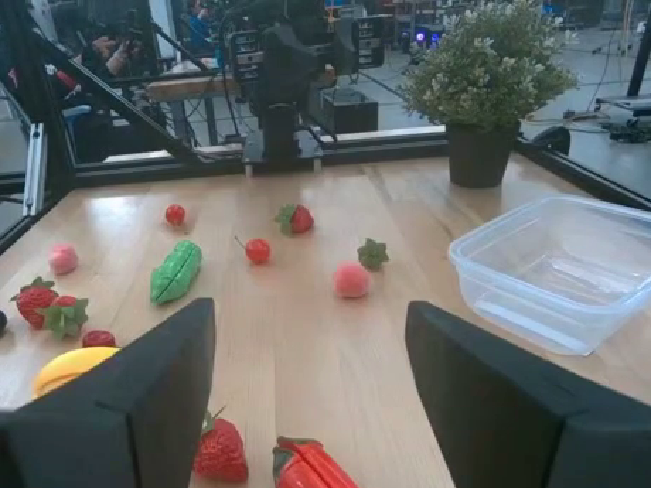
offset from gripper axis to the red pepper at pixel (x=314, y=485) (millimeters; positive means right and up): 12, -124
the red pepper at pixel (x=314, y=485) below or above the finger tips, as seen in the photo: below
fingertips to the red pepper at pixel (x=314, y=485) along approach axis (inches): 2.7
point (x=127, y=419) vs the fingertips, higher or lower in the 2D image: lower
